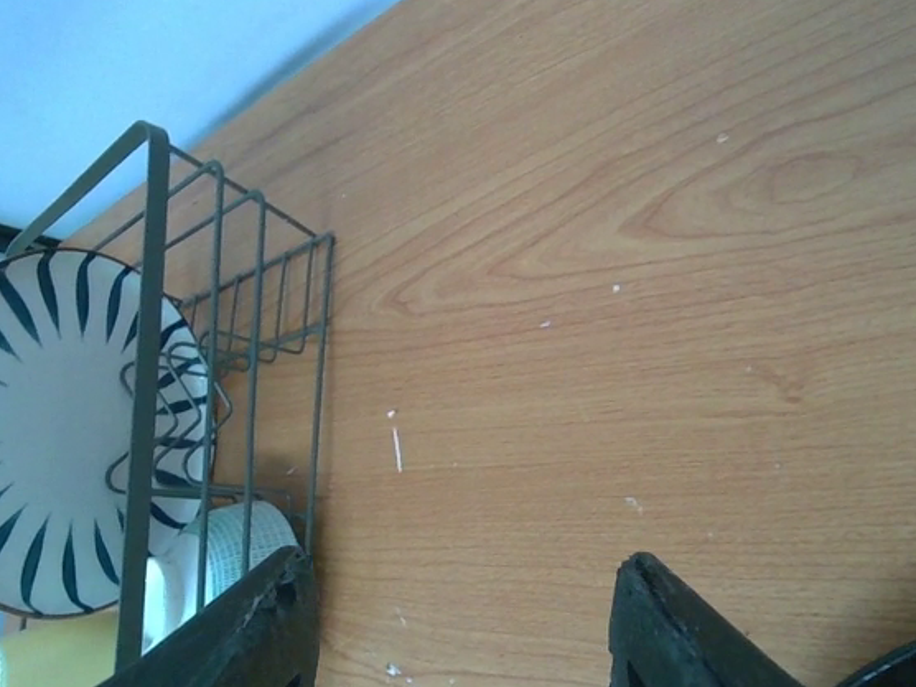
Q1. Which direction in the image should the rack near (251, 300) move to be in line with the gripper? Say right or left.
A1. right

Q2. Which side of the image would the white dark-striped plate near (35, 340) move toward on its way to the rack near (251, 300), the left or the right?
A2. right

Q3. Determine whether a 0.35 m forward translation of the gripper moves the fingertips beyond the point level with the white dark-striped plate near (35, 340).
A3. yes

